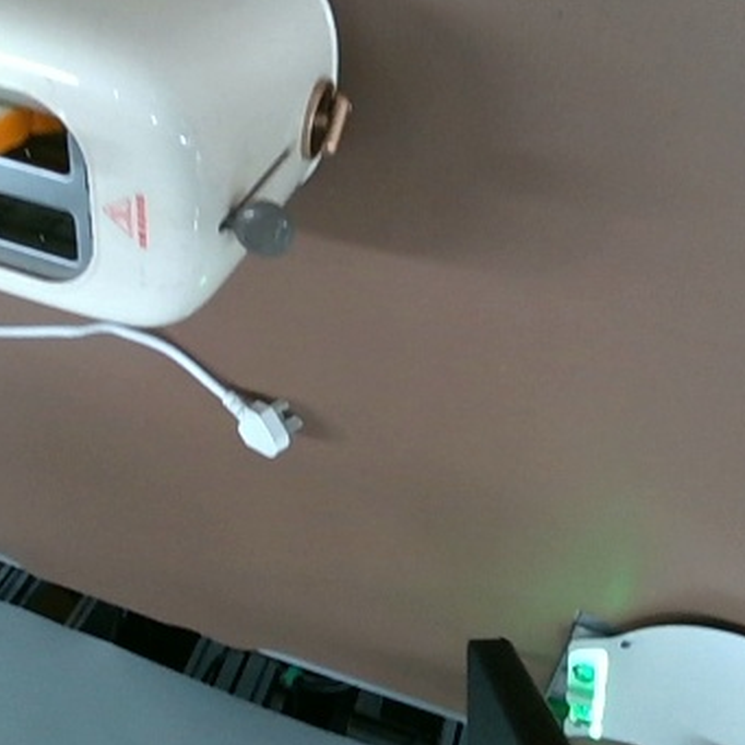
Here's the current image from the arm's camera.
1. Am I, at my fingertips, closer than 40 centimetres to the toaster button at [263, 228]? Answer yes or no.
yes
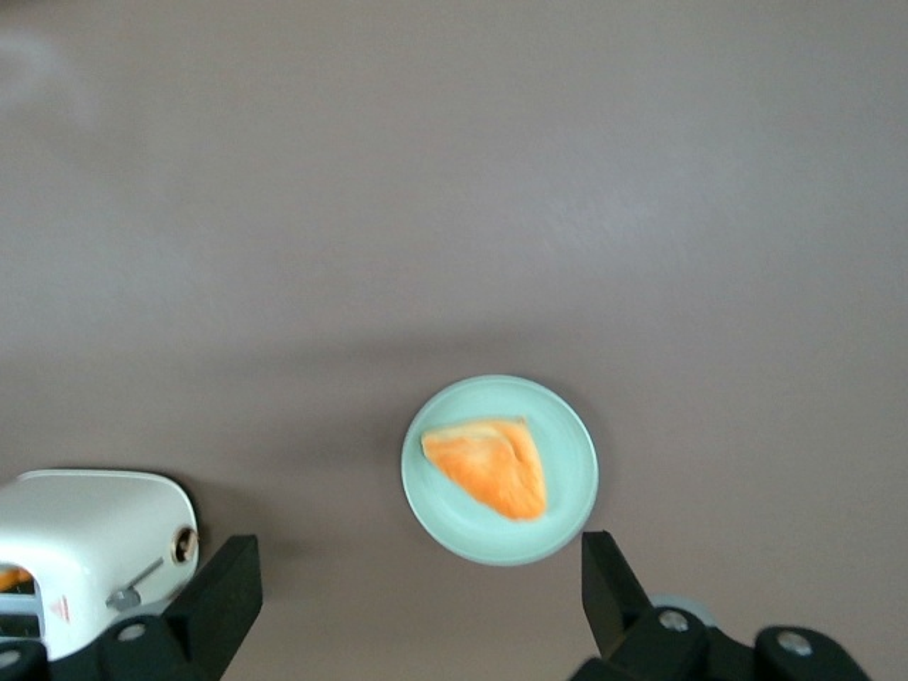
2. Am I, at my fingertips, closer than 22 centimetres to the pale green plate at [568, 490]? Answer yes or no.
no
